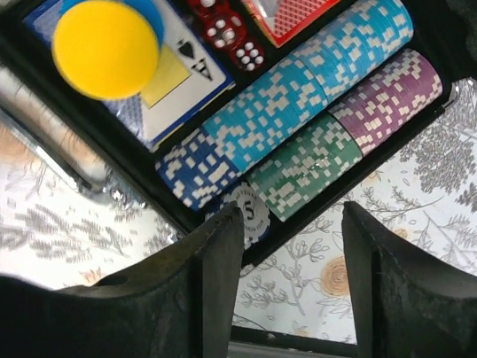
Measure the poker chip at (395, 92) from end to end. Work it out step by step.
Physical size ≈ 6.7 cm
Endpoints: (347, 132), (431, 64)
Size in the image = √((431 - 347)² + (132 - 64)²) = 108 px
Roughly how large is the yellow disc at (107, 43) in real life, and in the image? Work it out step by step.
Physical size ≈ 5.0 cm
Endpoints: (83, 93), (127, 6)
Size in the image = √((127 - 83)² + (93 - 6)²) = 97 px
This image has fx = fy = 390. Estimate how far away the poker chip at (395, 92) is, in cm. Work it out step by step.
Depth = focal length × physical size / size in the image = 390 × 6.7 / 108 = 24.2 cm
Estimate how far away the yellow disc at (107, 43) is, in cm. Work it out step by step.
Depth = focal length × physical size / size in the image = 390 × 5.0 / 97 = 20.1 cm
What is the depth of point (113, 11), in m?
0.192
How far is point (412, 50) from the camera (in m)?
0.245
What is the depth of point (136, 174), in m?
0.219
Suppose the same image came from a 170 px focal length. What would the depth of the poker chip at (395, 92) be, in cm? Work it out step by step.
Depth = focal length × physical size / size in the image = 170 × 6.7 / 108 = 10.5 cm
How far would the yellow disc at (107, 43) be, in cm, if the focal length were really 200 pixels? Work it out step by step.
Depth = focal length × physical size / size in the image = 200 × 5.0 / 97 = 10.3 cm
